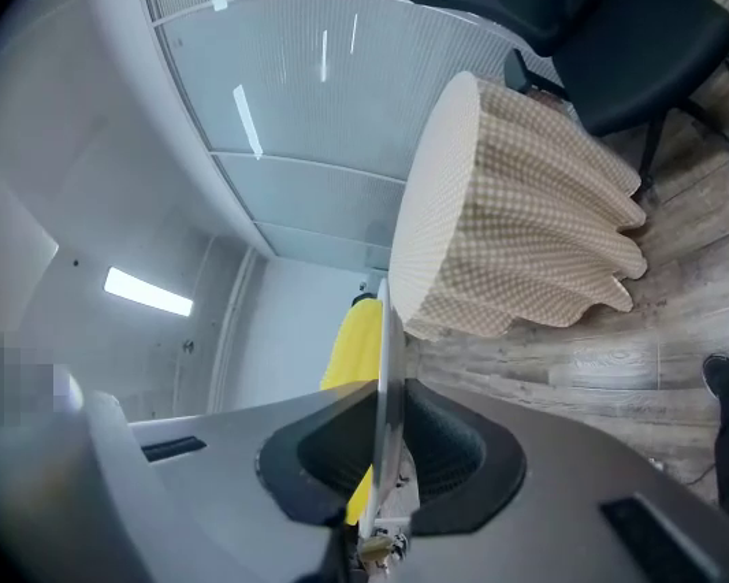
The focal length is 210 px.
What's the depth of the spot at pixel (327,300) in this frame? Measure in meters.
3.333m or so.
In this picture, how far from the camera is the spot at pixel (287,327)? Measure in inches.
127.9in, roughly.
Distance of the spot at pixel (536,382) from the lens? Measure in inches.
29.0in.
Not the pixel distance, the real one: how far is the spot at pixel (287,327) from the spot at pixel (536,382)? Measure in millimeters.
The distance is about 3224mm.
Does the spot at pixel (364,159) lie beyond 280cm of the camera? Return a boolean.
False
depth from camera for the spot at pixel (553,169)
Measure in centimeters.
About 28.2cm from the camera.
